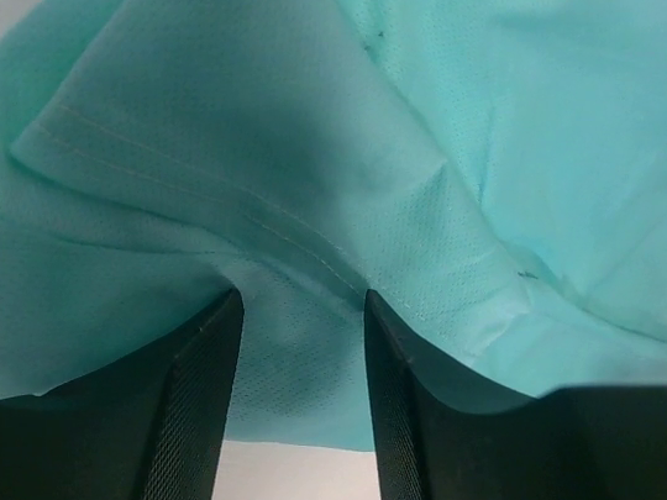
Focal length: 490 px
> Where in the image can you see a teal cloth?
column 294, row 189
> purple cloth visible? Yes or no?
No.
